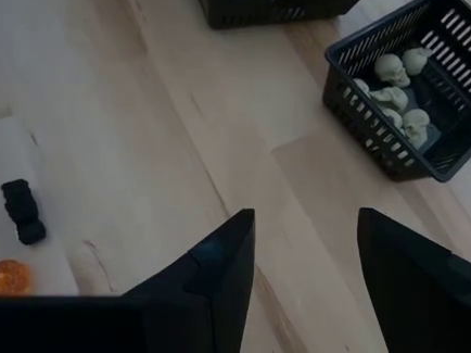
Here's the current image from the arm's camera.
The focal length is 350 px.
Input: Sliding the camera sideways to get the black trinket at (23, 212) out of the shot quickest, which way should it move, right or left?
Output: right
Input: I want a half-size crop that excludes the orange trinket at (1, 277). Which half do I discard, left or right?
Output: left
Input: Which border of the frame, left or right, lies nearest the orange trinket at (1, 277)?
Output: left
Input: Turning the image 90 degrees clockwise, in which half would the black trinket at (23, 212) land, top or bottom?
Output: top
